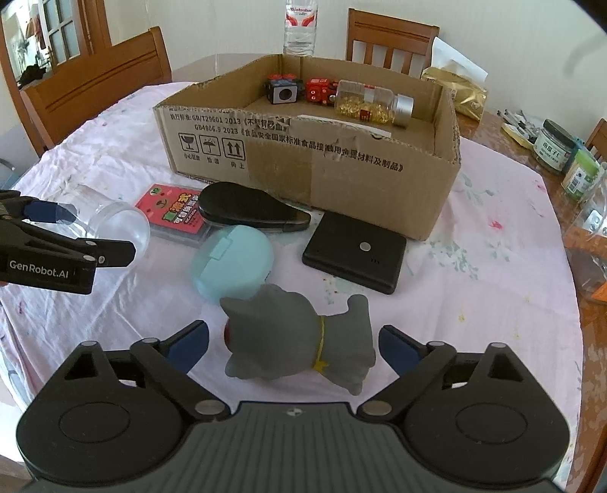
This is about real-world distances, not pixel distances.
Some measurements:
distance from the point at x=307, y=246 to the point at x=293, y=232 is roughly 2 cm
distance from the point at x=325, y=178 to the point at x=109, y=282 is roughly 18 cm
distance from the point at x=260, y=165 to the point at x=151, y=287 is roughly 12 cm
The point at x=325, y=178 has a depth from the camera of 19 cm.
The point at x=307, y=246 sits 20 cm from the camera.
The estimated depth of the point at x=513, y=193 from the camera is 26 cm.
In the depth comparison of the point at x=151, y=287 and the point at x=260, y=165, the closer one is the point at x=151, y=287.
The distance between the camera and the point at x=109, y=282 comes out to 18 cm.
